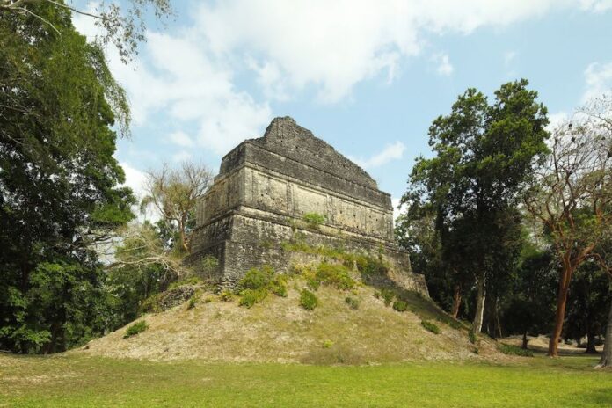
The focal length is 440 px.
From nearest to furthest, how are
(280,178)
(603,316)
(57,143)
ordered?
1. (57,143)
2. (280,178)
3. (603,316)

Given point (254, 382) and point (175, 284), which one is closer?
point (254, 382)

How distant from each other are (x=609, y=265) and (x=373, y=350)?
12.7 metres

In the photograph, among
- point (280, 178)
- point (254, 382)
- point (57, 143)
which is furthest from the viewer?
point (280, 178)

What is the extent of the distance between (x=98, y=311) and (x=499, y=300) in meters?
27.8

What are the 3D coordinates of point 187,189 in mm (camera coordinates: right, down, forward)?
(-7262, -891, 26812)

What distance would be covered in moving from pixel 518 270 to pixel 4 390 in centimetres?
2943

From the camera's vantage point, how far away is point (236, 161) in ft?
70.2

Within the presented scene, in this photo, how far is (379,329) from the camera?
16.7 metres

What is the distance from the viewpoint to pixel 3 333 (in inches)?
619

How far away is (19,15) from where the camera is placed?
35.0ft

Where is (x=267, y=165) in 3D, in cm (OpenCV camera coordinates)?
(-189, -189, 2161)

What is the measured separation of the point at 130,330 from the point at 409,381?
380 inches

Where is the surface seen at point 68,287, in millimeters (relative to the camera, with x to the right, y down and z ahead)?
(-9703, 3426, 17812)

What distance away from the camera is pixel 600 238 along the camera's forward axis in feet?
54.6

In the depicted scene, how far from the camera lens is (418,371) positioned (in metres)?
12.6

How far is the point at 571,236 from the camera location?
1705 cm

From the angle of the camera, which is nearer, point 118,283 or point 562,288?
point 562,288

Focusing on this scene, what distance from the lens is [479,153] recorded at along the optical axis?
2041 cm

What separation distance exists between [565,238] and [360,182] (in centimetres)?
1154

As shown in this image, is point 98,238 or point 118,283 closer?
point 98,238

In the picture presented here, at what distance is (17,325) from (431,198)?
18219mm

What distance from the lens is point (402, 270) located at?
24219 millimetres
